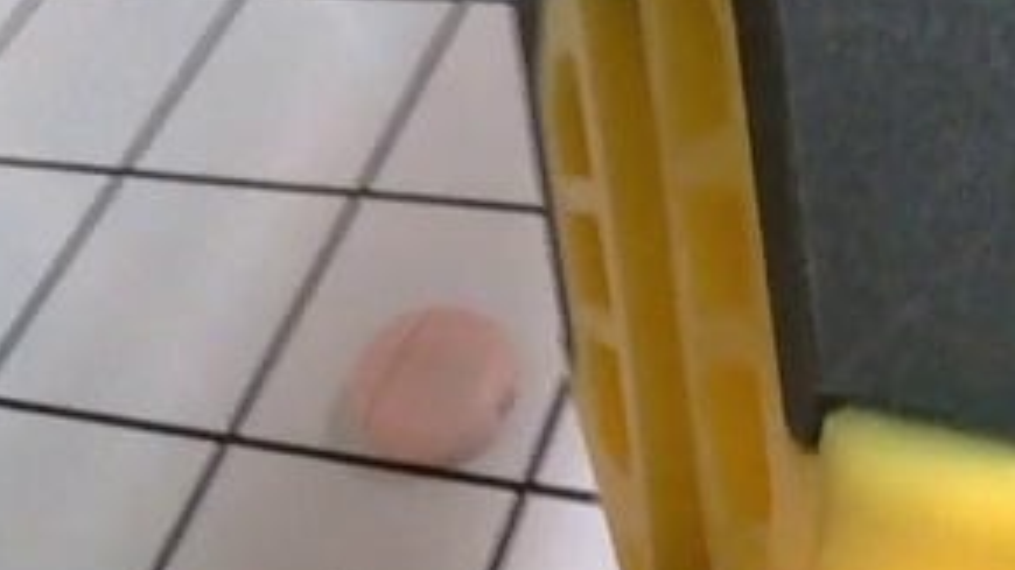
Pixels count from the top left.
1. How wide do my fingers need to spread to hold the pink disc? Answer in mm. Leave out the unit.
47
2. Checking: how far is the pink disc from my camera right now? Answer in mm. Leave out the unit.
391
